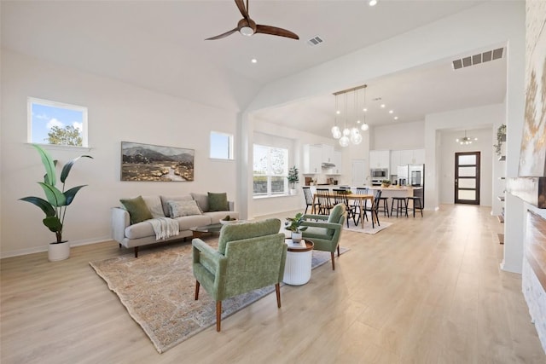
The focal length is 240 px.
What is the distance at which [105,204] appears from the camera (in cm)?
472

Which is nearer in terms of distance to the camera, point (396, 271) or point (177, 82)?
point (396, 271)

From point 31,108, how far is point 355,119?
30.9 feet

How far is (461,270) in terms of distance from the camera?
10.7 ft

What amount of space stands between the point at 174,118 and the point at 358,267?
5.09 m

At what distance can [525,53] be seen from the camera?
2.98 meters

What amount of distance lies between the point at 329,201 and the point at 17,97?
6.55 metres

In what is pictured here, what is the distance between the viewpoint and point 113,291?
2.68 metres

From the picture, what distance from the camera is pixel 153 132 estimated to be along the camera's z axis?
17.6ft

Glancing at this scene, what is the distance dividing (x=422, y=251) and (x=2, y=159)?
22.8 feet

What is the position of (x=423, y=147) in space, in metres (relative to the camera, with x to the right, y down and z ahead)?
(6.32, -1.47, 10.04)

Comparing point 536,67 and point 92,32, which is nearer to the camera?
point 536,67

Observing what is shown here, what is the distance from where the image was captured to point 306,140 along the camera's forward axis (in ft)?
32.0

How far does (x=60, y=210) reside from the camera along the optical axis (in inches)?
164

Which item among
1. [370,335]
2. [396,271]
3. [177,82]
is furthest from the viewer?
[177,82]

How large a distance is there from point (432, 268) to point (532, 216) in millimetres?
1328

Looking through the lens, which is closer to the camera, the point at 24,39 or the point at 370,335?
the point at 370,335

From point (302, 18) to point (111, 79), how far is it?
12.7 ft

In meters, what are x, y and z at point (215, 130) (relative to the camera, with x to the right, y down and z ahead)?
(-1.58, -1.41, 6.58)

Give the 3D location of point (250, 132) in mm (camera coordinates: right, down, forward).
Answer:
(-667, -1460, 7062)

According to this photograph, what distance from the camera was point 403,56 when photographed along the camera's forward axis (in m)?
3.95

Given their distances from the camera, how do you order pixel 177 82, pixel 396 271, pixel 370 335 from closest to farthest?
1. pixel 370 335
2. pixel 396 271
3. pixel 177 82

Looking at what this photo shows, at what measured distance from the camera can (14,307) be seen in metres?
2.35
